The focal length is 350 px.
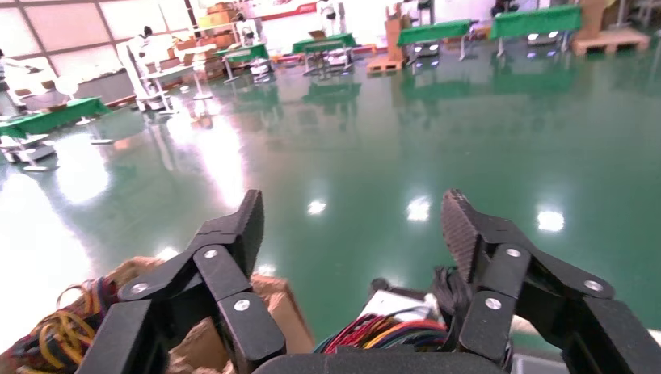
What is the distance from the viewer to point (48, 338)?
1.181 feet

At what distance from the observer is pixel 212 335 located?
1.239 ft

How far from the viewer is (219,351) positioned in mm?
385

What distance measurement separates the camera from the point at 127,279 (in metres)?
0.454

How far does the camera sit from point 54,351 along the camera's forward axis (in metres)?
0.356

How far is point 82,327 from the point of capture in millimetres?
368

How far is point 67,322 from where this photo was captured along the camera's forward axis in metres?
0.364

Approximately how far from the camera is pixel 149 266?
0.449 meters
